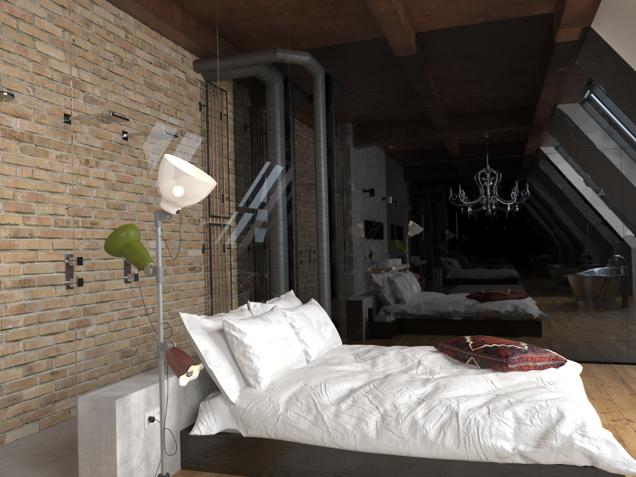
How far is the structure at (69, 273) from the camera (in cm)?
387.6
